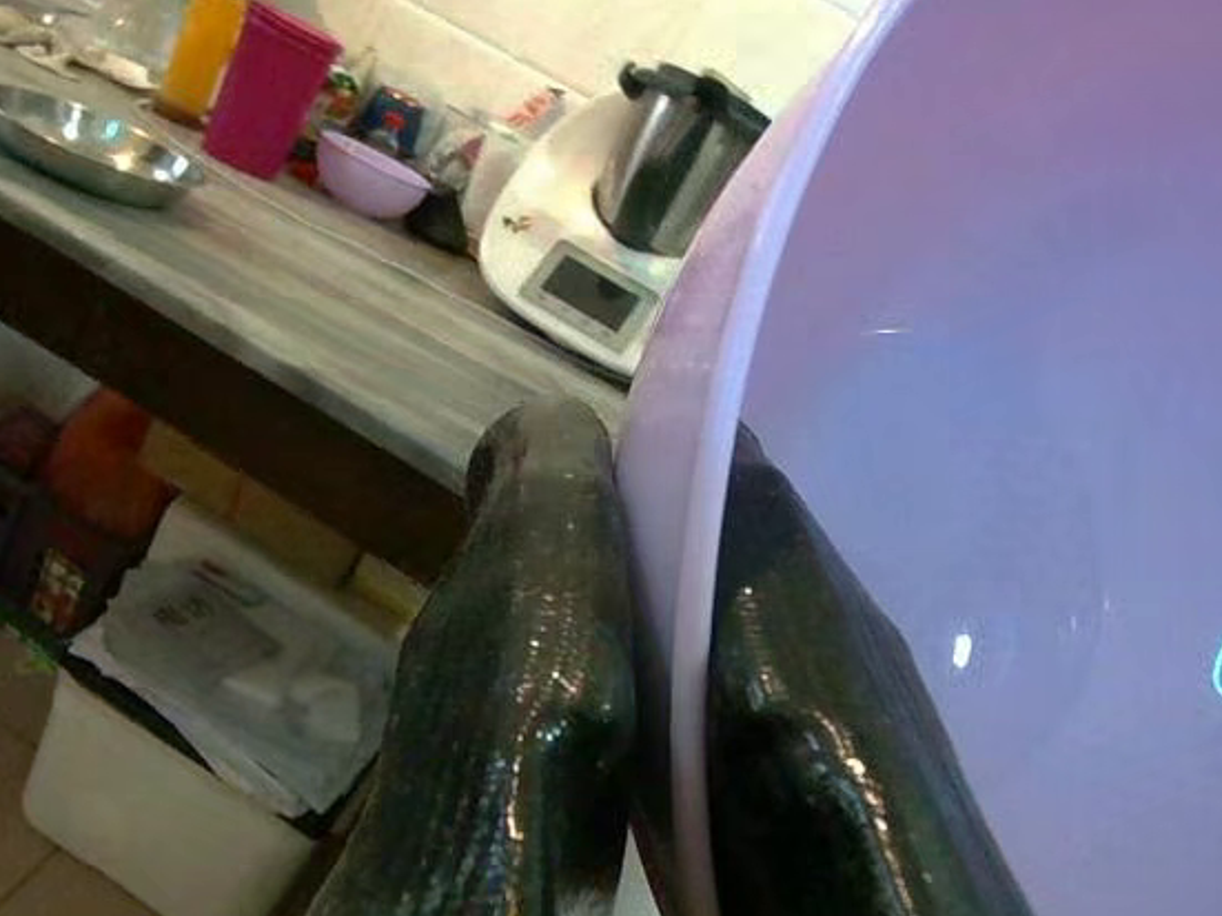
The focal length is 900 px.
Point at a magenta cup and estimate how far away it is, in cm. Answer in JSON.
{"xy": [284, 58], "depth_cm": 87.8}
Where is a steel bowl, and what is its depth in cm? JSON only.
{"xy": [111, 171], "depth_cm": 59.4}
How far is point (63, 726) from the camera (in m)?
0.900
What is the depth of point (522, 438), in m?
0.081
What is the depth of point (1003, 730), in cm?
13.7
